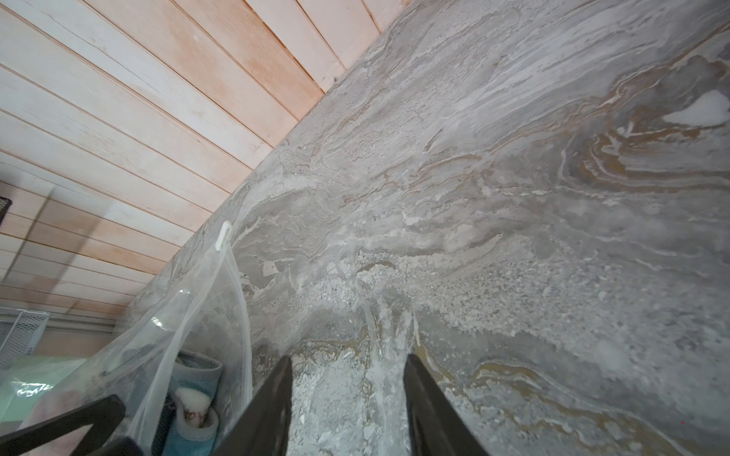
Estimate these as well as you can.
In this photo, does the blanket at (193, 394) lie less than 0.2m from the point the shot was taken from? no
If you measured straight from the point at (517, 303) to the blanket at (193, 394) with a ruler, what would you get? about 0.316m
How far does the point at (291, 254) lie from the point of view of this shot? about 0.312m
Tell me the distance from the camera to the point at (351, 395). about 0.197m
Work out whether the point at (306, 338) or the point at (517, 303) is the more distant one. the point at (306, 338)
